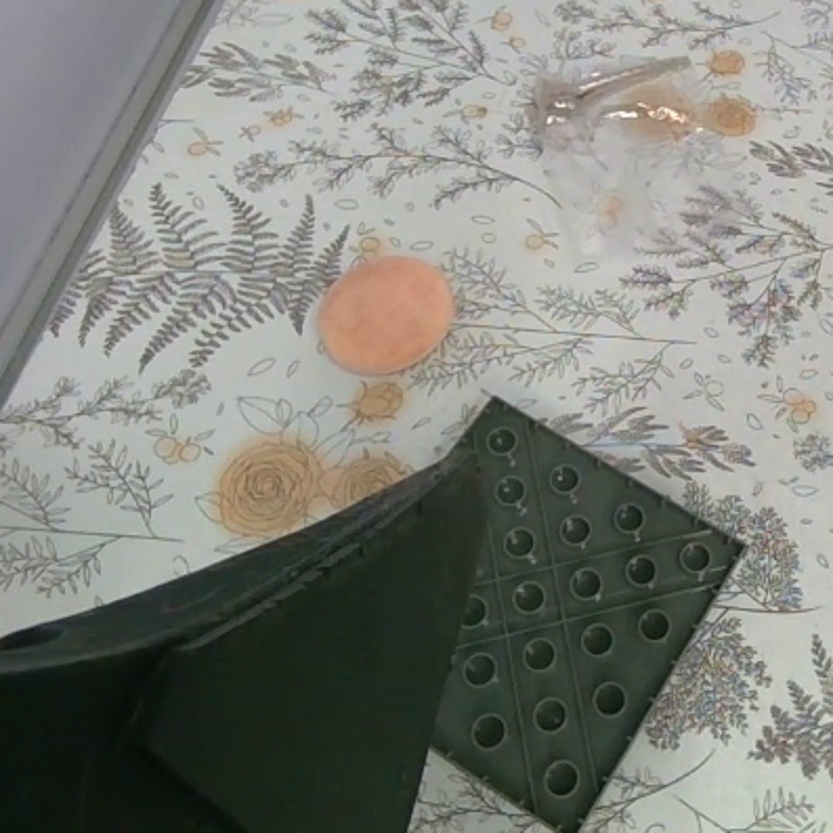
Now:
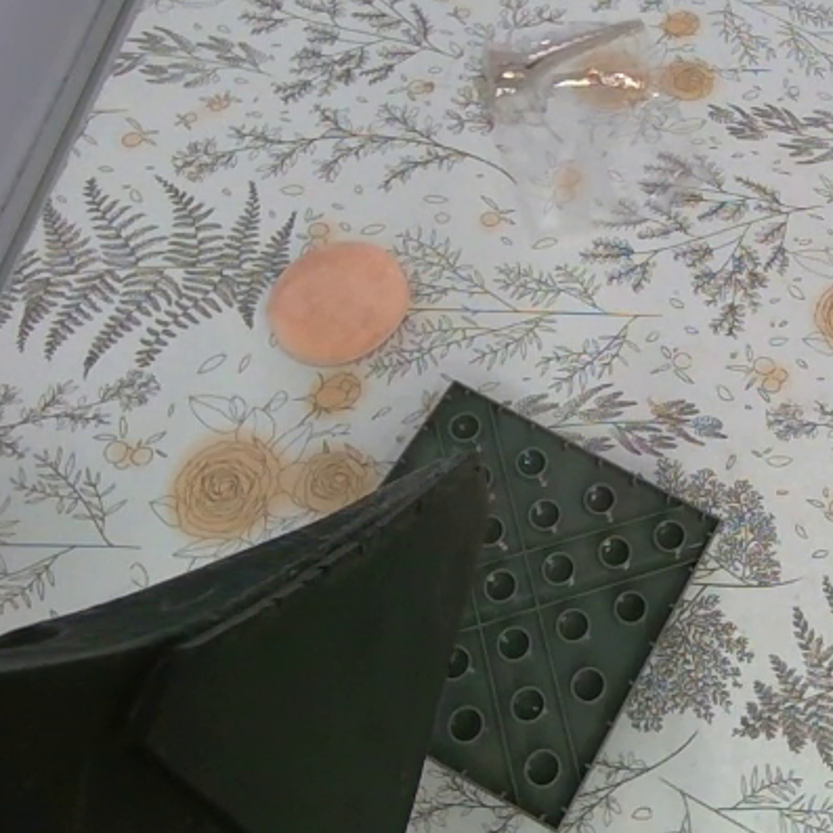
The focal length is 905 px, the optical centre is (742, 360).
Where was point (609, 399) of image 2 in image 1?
[642, 422]
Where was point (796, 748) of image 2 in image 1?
[809, 774]
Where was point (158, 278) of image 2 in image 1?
[215, 282]
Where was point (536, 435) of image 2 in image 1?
[570, 452]
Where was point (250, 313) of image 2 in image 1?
[301, 321]
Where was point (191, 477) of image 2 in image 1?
[236, 475]
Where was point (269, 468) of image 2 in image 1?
[311, 471]
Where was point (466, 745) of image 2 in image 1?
[488, 752]
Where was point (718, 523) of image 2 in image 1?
[743, 548]
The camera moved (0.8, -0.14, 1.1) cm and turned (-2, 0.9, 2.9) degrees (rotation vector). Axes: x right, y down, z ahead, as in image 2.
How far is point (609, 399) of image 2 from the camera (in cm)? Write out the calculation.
Same point in image 1: (642, 422)
Lens distortion: small
With the camera's turn undone = (642, 422) rotated by (2, -0.9, -2.9) degrees = (630, 396)
Disparity in x = 630 - 609 = 21 px
Pixels from centre = 630 - 742 = -112 px
Depth = (focal length * move right - pixels from centre * move ahead) / disparity = (905 * 0.8 - (-112) * 1.1) / 21 = (724 - (-123.2)) / 21 = 847.2 / 21 = 40.3 cm
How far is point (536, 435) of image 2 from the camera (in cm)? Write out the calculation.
Same point in image 1: (570, 452)
Lens distortion: small
With the camera's turn undone = (570, 452) rotated by (2, -0.9, -2.9) degrees = (560, 429)
Disparity in x = 560 - 536 = 24 px
Pixels from centre = 560 - 742 = -182 px
Depth = (focal length * move right - pixels from centre * move ahead) / disparity = (905 * 0.8 - (-182) * 1.1) / 24 = (724 - (-200.2)) / 24 = 924.2 / 24 = 38.5 cm
